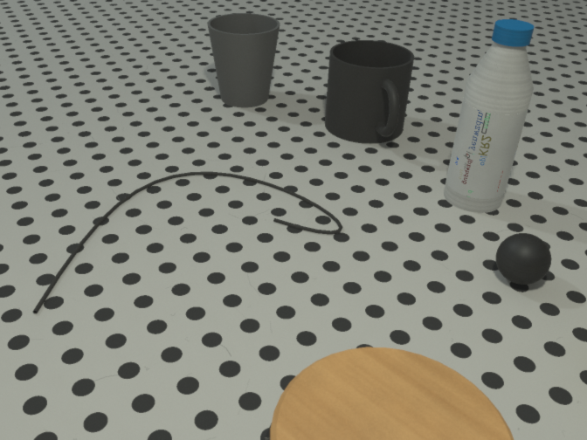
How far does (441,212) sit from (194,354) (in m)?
0.272

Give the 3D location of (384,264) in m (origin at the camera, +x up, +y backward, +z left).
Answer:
(-0.036, -0.485, -0.074)

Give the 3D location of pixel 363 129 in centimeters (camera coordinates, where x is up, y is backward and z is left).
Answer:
(9.8, -65.0, -7.6)

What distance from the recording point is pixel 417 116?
723 millimetres

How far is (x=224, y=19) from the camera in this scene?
725mm

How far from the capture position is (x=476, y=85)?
1.638 feet

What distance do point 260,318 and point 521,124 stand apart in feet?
0.913

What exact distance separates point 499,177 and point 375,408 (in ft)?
1.231

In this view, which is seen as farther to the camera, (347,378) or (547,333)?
(547,333)

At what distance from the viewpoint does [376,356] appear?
0.227 m

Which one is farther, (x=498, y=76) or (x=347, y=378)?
(x=498, y=76)

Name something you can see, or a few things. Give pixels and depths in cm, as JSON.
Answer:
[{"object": "mug", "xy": [368, 91], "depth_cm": 62.5}, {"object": "cup", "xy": [244, 57], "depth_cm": 68.3}, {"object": "bottle", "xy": [491, 120], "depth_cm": 50.2}]

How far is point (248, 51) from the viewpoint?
2.227ft

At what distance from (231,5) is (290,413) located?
3.326ft

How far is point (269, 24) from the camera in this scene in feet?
2.377

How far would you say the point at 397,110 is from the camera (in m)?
0.601

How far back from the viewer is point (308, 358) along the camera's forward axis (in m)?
0.399

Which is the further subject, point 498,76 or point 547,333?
point 498,76
